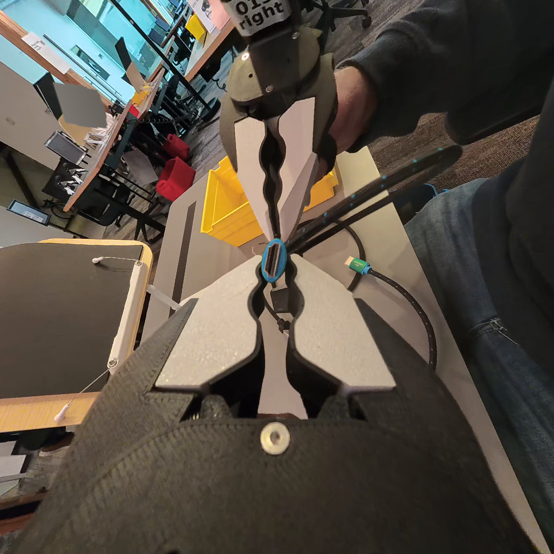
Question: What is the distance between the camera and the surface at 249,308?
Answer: about 88 millimetres

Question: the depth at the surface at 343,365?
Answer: about 68 millimetres

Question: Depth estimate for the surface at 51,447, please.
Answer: about 1774 millimetres

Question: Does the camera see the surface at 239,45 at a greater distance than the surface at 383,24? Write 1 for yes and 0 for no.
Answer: 0

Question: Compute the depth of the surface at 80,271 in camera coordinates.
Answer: about 450 millimetres

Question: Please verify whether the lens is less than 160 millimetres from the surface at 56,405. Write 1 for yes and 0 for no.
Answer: 0

